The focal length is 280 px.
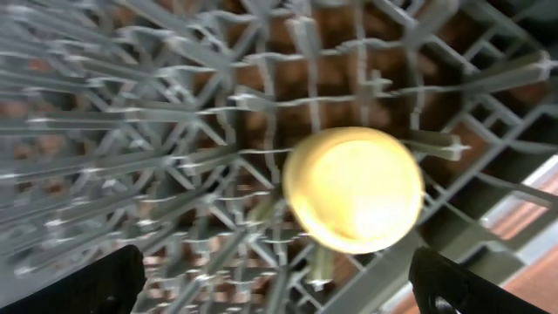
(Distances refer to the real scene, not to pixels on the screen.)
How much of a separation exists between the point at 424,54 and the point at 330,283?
8.20 inches

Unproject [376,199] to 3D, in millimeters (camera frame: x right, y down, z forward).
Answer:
(44, 19, 124)

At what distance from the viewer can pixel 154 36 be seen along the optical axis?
0.815ft

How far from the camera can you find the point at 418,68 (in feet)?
0.72

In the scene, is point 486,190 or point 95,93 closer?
point 486,190

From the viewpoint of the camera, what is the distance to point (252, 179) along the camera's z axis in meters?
0.26

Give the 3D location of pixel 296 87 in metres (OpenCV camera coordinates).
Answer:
(0.018, -0.059, 0.243)

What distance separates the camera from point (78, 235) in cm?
28.6

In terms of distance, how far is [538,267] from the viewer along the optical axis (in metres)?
0.23

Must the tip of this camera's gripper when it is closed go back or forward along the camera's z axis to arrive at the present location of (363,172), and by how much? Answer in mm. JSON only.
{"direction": "forward", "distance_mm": 30}

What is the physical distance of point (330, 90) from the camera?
23.7 centimetres

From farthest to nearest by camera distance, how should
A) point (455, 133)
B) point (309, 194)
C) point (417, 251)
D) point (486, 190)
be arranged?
point (455, 133) > point (486, 190) > point (309, 194) > point (417, 251)

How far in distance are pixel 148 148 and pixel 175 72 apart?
0.08 metres

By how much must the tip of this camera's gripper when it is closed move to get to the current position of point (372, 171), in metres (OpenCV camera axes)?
(0.043, -0.028, 0.029)

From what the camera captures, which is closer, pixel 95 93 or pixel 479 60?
pixel 479 60

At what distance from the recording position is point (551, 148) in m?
0.17

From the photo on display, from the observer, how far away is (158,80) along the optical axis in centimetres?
25.2

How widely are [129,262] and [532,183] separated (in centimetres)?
21.2

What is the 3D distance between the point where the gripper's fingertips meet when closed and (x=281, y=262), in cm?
17.0

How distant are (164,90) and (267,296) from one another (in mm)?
212

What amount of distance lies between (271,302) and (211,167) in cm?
12.1

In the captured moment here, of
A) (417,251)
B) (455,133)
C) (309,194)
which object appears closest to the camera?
(417,251)

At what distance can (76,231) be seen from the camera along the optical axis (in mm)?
285

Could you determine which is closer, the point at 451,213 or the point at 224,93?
the point at 451,213

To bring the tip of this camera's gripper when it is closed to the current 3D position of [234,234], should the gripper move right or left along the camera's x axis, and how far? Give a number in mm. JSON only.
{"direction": "left", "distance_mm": 35}

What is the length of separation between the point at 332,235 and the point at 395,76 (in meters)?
0.15

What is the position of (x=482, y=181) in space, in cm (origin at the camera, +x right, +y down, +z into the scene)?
(15.5, 1.9, 21.1)
